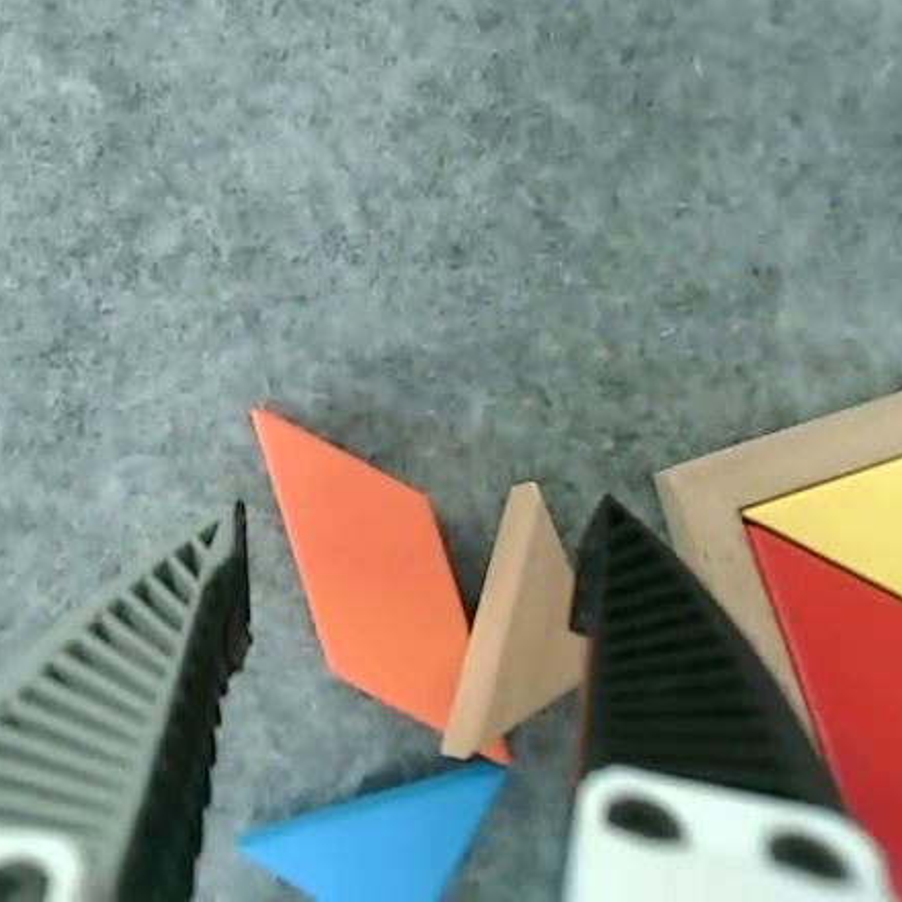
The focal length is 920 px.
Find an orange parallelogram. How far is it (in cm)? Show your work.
Location: (363, 531)
Opposite edges: (304, 584), (441, 542)
Apparent size = √((441 - 304)² + (584 - 542)²) = 143 px
Actual size ≈ 2.5 cm
Distance = focal length × actual size / apparent size = 920 × 2.5 / 143 = 16.1 cm
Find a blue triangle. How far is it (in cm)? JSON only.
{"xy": [392, 845], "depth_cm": 15.6}
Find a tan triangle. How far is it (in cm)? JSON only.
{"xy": [523, 661], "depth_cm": 15.7}
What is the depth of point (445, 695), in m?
0.16
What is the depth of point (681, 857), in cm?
7.0
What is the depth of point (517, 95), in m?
0.18
